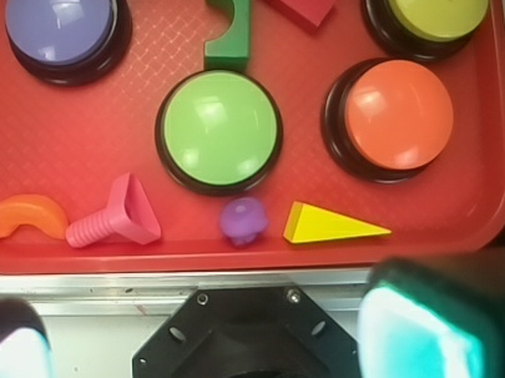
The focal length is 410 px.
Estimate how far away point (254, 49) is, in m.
0.291
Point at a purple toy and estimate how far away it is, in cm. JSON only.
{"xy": [243, 220], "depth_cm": 26.8}
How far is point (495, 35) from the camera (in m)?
0.281
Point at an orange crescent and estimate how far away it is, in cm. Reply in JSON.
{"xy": [24, 217], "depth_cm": 27.1}
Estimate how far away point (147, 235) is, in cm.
27.0
